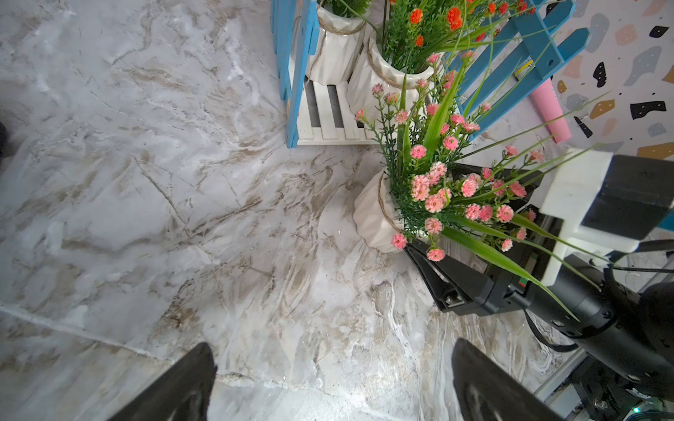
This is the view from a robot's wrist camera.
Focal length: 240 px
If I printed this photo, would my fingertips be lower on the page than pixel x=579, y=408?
no
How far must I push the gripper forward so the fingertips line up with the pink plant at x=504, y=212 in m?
0.092
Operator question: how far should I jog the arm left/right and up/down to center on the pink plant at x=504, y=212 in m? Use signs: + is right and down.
[+0.123, -0.014]
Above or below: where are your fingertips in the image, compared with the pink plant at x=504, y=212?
below
